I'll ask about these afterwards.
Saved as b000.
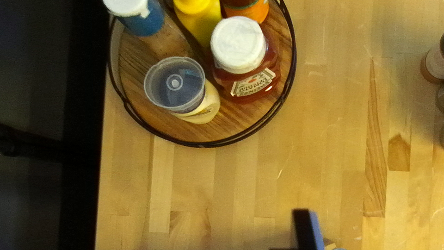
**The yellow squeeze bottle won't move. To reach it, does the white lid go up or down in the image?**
Up.

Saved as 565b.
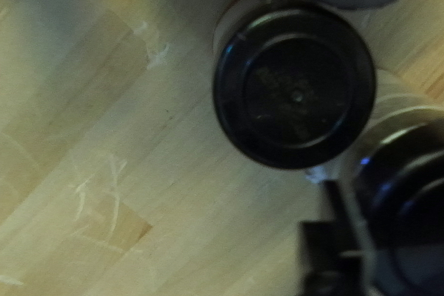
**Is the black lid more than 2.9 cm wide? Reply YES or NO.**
YES.

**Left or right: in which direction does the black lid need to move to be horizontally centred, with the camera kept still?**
Left.

